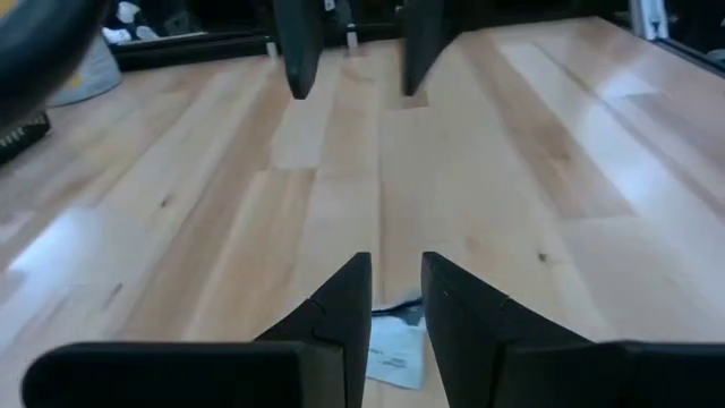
In the picture from the camera on the wrist, what's the up/down difference between the packet and the gripper's direction line? Down: 47 mm.
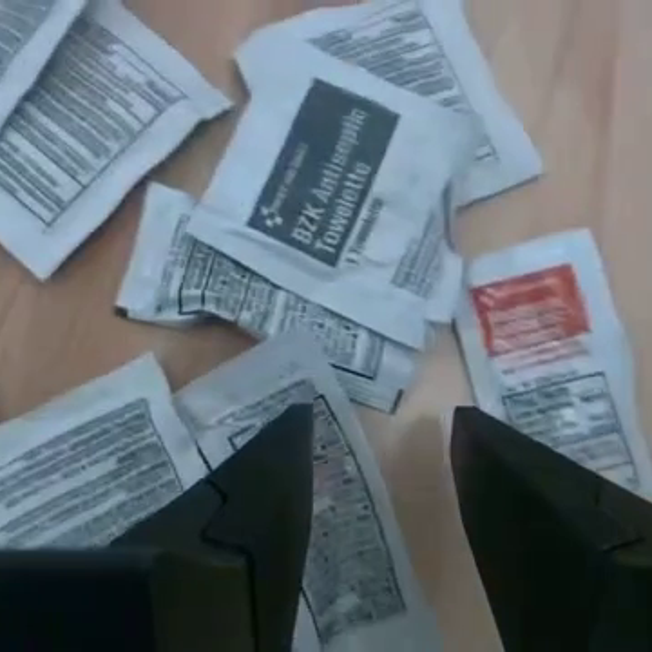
In the picture from the camera on the wrist, what's the up/down difference between the printed packet at column 332, row 475 and the gripper's direction line? Down: 11 mm.
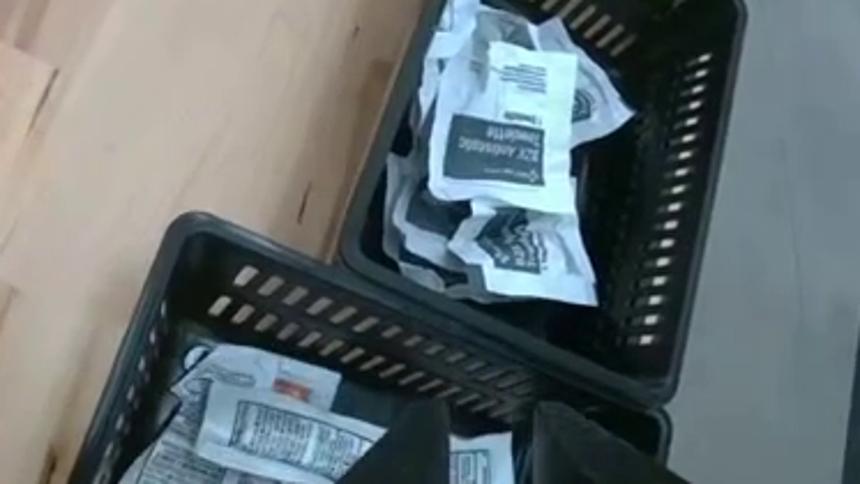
In the picture from the camera on the wrist, what's the up/down difference between the black baskets at column 674, row 162 and the gripper's direction line? Up: 8 mm.
